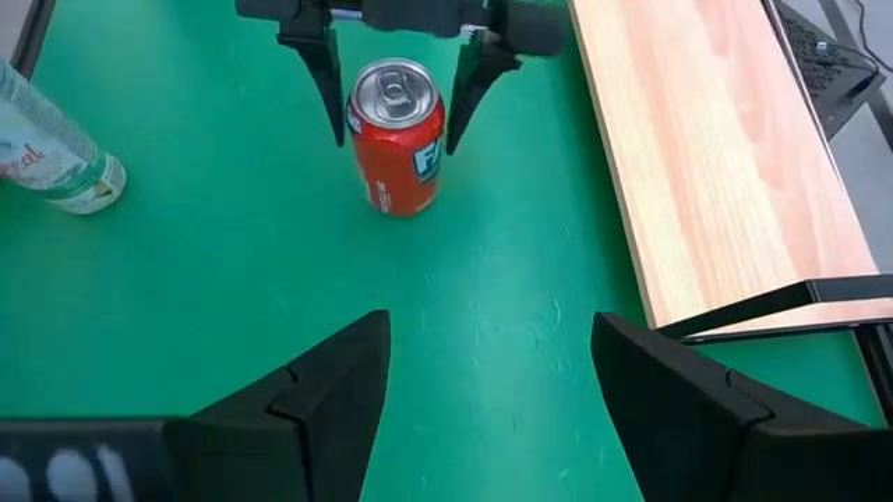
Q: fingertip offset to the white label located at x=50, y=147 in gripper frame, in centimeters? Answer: Left: 27.8 cm, then up: 1.9 cm, then forward: 20.7 cm
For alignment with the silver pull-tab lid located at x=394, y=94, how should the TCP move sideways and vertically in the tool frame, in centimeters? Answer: Left: 4.8 cm, then up: 5.1 cm
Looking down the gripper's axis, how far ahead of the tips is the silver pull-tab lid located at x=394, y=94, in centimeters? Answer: Around 21.1 cm
